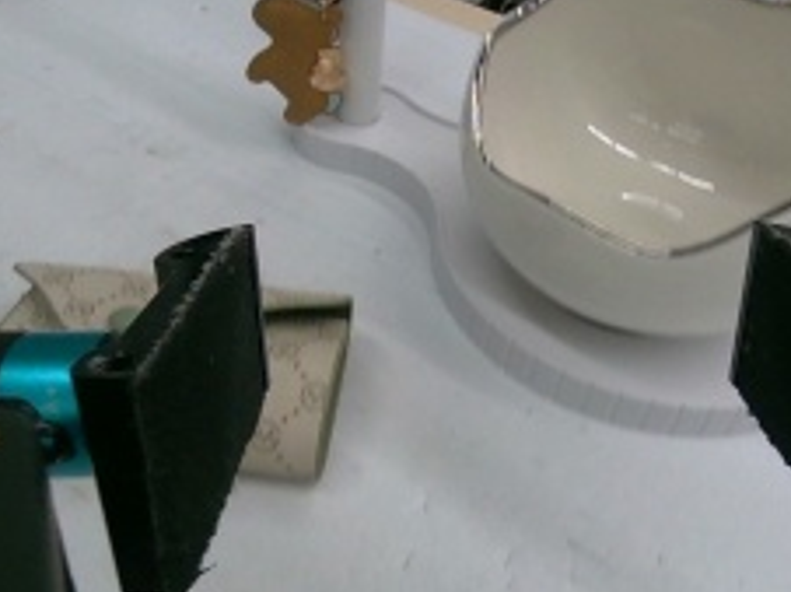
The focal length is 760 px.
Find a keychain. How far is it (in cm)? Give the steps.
Pixel: (299, 12)
Edges: (253, 8), (341, 13)
Span in pixels = sqrt((341 - 253)^2 + (13 - 8)^2) = 88 px
Real span ≈ 3.4 cm
Depth = focal length * real span / span in pixels = 760 * 3.4 / 88 = 29.4 cm
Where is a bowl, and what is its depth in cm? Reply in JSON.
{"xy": [680, 113], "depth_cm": 29.0}
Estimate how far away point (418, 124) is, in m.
0.345
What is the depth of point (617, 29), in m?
0.276
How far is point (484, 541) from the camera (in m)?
0.219
